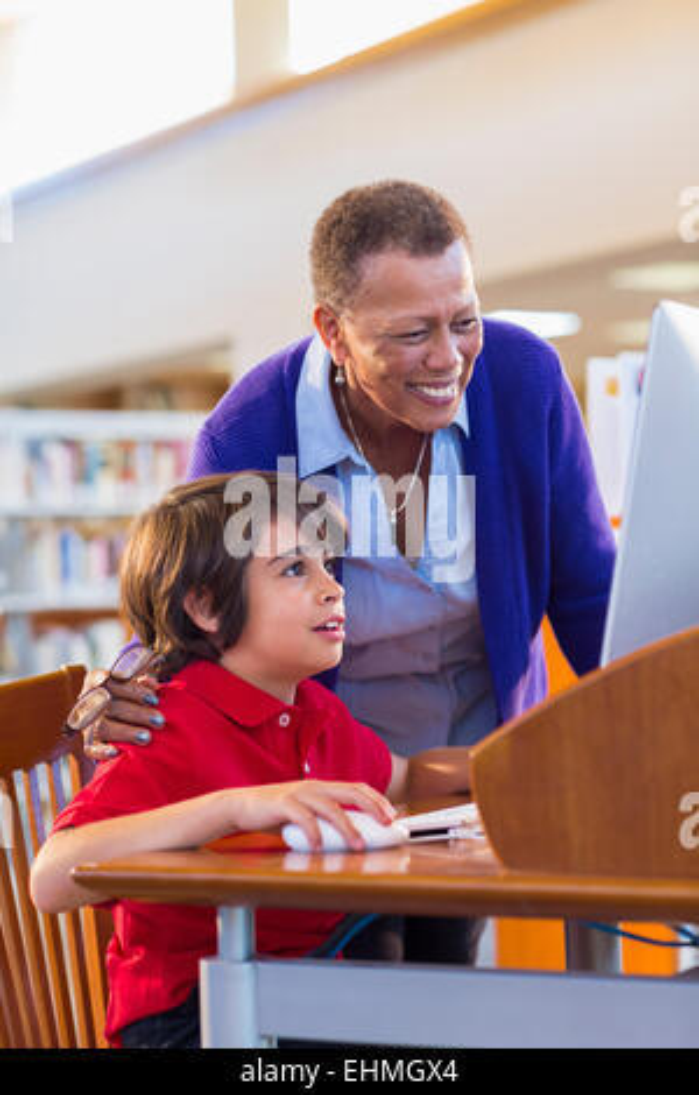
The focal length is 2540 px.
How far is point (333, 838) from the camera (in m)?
1.986
